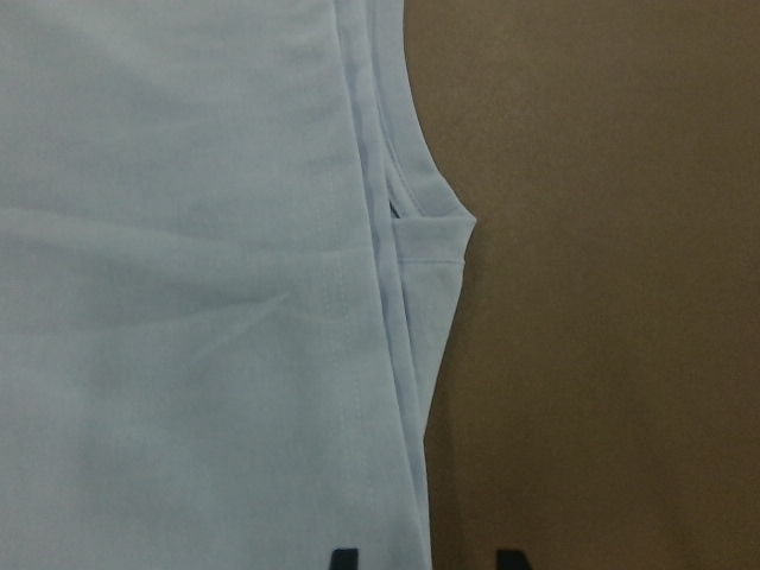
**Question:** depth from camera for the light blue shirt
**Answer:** Somewhere near 21.4 cm.

